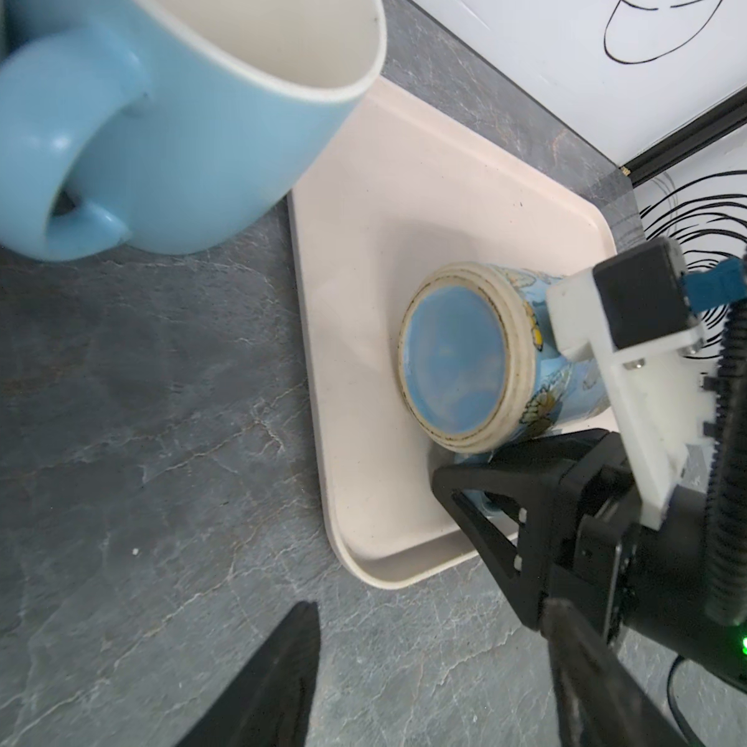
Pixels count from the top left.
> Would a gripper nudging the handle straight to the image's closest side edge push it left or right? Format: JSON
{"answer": "left"}
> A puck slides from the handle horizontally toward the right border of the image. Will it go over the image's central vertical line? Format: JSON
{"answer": "yes"}
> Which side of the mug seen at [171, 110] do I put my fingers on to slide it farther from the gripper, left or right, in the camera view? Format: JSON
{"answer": "right"}
